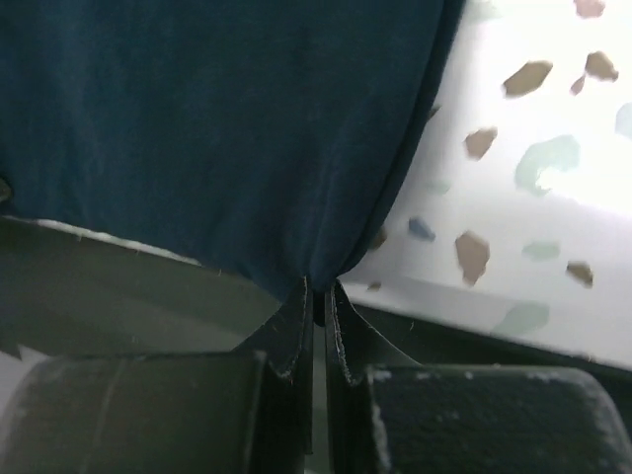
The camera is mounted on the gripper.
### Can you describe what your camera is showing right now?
My dark gripper fingers are at the edge of a pale, speckled surface, pinching part of a dark blue cloth that lies over it.

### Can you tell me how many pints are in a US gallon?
8 pints

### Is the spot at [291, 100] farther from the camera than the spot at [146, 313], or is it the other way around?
the spot at [146, 313]

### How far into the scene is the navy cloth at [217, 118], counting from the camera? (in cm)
16.3 cm

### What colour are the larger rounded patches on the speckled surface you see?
Pale grey-green

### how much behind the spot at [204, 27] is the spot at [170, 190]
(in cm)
3.0 cm

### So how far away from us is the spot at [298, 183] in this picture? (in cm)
15.8 cm

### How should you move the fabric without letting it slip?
I should keep a firm pinch on the fabric and lift or pull it slowly and smoothly.

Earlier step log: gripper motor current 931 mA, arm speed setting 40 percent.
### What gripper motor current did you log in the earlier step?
The gripper motor current I logged was 931 mA.

